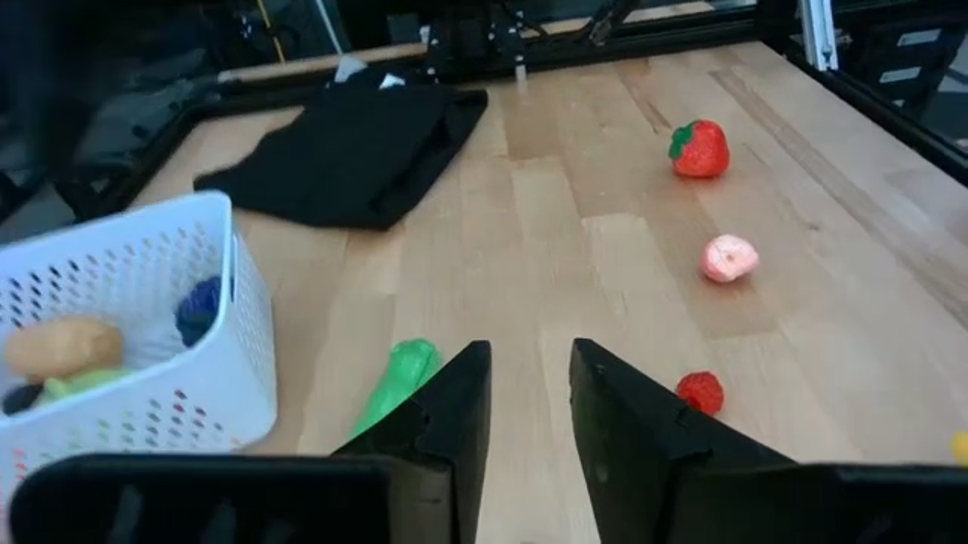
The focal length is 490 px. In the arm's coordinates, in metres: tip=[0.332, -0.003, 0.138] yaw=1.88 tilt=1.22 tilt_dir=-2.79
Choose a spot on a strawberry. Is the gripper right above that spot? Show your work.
Strawberry: at (698, 150)
Where the gripper would land: below the image
Error right in the image ≈ 0.141 m
Error up in the image ≈ 0.284 m
Image right, in the arm's axes = (cos(yaw), sin(yaw)) = (cos(1.88), sin(1.88)) = (-0.304, 0.953)
Image up, in the arm's axes = (-sin(yaw), cos(yaw)) = (-0.953, -0.304)
Move = error right × image right + error up × image up = 0.141 × (-0.304, 0.953) + 0.284 × (-0.953, -0.304) = (-0.314, 0.048) m
Goal = tip + move = (0.332, -0.003) + (-0.314, 0.048) = (0.018, 0.045) m
Distance to move = √((-0.314)² + 0.048²) = 0.318 m
Lined up (within 0.02 m)? 0.318 ≥ 0.02, so no
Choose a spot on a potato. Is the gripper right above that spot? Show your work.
Potato: at (65, 346)
Where the gripper would land: below the image
Error right in the image ≈ -0.285 m
Error up in the image ≈ 0.127 m
Image right, in the arm's axes = (cos(yaw), sin(yaw)) = (cos(1.88), sin(1.88)) = (-0.304, 0.953)
Image up, in the arm's axes = (-sin(yaw), cos(yaw)) = (-0.953, -0.304)
Move = error right × image right + error up × image up = -0.285 × (-0.304, 0.953) + 0.127 × (-0.953, -0.304) = (-0.034, -0.310) m
Goal = tip + move = (0.332, -0.003) + (-0.034, -0.310) = (0.298, -0.313) m
Distance to move = √((-0.034)² + (-0.310)²) = 0.312 m
Lined up (within 0.02 m)? 0.312 ≥ 0.02, so no
